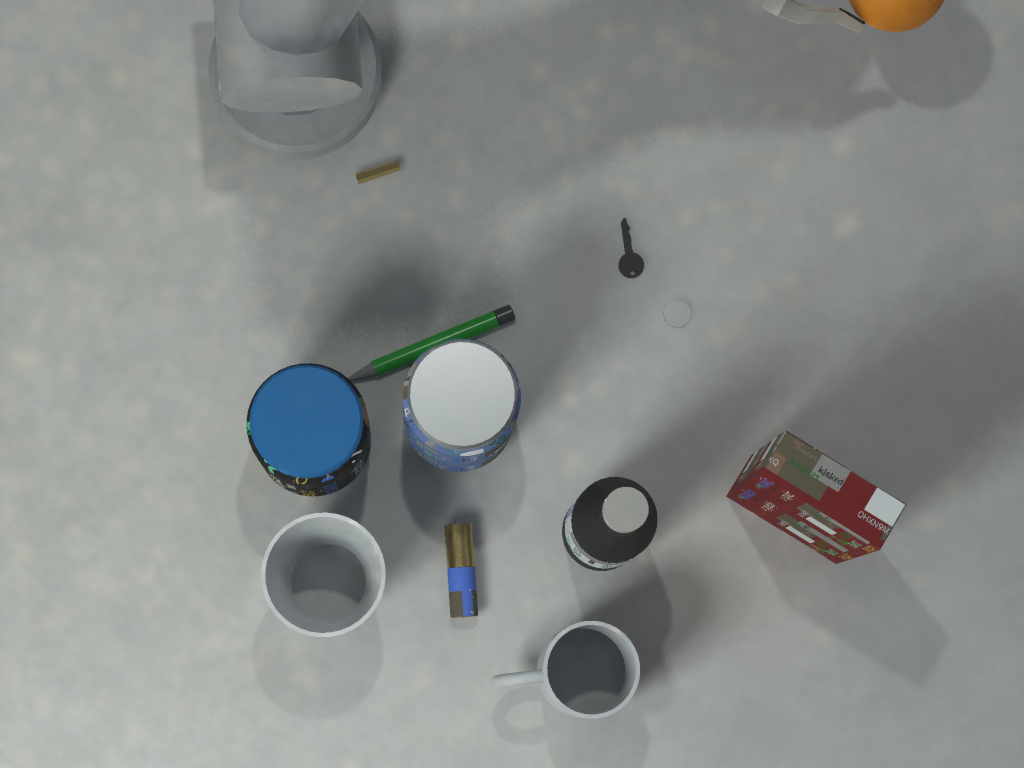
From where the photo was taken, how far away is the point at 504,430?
1776mm

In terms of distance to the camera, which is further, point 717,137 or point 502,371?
point 717,137

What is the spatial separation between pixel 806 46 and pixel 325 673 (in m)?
0.614

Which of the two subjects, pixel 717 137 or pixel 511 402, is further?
pixel 717 137

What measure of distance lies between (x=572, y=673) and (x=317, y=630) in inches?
8.35

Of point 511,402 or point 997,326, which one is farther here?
point 997,326

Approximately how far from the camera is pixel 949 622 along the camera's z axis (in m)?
1.909

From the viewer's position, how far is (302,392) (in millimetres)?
1775

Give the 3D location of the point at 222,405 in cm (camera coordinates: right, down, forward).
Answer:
(-22.1, 1.6, 190.8)

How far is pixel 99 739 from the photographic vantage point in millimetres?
1874

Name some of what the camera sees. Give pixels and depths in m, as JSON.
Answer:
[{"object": "jar", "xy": [460, 404], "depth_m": 1.765}, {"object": "key", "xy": [629, 256], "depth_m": 1.931}]

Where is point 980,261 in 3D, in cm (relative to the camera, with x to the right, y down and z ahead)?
(36.4, -9.5, 194.5)

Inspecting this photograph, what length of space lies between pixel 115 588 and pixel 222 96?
39.1 cm

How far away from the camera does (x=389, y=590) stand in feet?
6.220

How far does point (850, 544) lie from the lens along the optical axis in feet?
5.843

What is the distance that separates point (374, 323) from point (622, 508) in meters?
0.329

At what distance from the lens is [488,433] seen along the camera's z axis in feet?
5.784

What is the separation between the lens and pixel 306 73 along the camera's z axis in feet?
5.662
